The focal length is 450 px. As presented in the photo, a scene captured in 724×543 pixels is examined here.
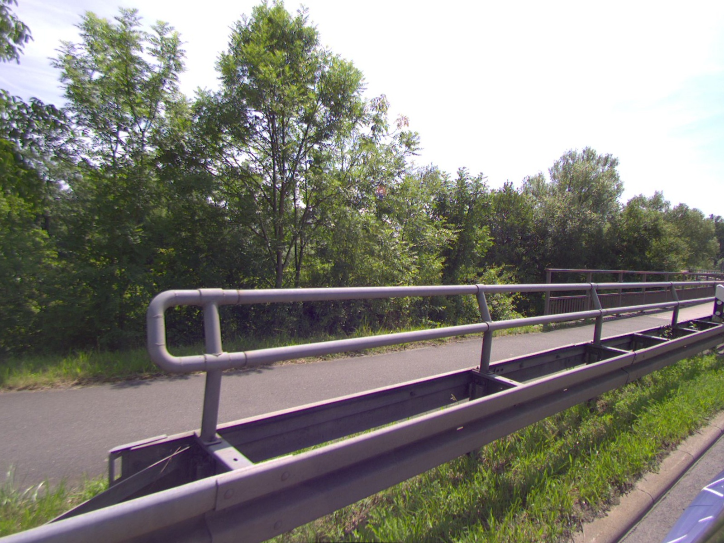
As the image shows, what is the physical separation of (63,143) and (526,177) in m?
45.2

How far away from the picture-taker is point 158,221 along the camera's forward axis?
6469mm

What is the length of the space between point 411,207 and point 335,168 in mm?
2986

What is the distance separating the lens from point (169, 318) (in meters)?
7.18

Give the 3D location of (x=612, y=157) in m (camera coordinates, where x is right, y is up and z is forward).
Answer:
(22.91, 10.05, 41.26)

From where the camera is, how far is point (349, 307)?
924cm

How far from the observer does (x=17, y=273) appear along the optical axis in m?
5.69

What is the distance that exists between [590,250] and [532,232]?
469 centimetres

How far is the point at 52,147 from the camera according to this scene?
679 cm

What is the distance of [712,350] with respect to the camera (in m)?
6.98

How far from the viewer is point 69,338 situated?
614cm

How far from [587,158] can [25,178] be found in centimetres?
4556

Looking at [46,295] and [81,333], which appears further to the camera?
[81,333]

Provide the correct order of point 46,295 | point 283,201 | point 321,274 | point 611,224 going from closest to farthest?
point 46,295 < point 321,274 < point 283,201 < point 611,224

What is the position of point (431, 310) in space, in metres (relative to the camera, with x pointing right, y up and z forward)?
(1.97, -1.07, 12.73)

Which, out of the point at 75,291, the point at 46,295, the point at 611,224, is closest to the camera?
the point at 46,295

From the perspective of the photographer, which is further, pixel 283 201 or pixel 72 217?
pixel 283 201

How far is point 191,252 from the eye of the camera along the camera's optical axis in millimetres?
7390

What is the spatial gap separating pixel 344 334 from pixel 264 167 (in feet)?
12.0

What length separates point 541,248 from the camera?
128 feet

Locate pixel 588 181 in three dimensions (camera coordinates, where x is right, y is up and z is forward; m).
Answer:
(21.24, 8.10, 42.33)

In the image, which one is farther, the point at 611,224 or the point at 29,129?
the point at 611,224

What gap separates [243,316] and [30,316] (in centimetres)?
334
